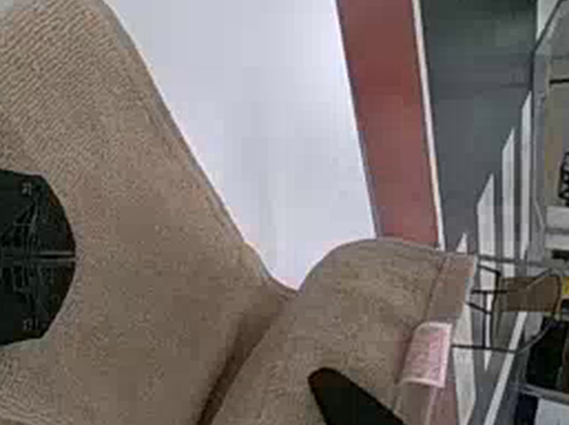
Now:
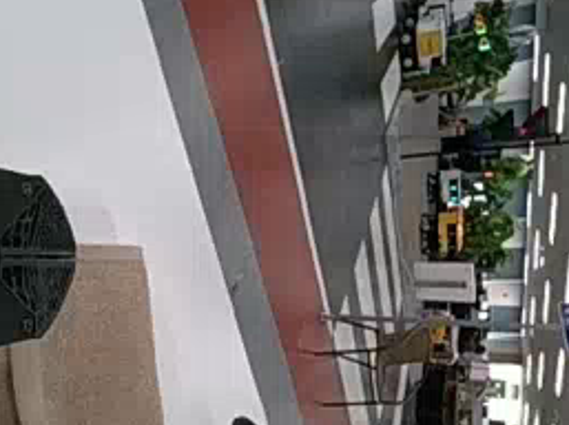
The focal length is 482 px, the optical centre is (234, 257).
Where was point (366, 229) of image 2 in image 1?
[497, 161]
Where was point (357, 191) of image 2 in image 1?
[491, 119]
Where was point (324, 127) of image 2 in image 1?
[461, 41]
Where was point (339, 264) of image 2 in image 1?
[461, 199]
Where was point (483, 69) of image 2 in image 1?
out of view
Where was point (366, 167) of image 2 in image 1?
[506, 92]
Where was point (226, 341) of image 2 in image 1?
[354, 219]
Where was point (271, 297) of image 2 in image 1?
[382, 226]
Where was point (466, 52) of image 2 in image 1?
out of view
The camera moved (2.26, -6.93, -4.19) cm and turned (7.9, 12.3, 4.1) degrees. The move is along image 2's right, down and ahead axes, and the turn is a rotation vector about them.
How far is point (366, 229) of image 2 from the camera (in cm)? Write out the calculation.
Same point in image 1: (497, 161)
Lens distortion: small
Without the rotation = (497, 161) rotated by (-7.9, -12.3, -4.1) degrees = (367, 221)
Parallax in y = 221 − 229 = -8 px, too small to triangulate
Estimated depth ≈ 533.9 cm
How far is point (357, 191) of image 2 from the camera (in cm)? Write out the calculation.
Same point in image 1: (491, 119)
Lens distortion: small
Without the rotation = (491, 119) rotated by (-7.9, -12.3, -4.1) degrees = (358, 184)
Parallax in y = 184 − 191 = -7 px, too small to triangulate
Estimated depth ≈ 499.9 cm
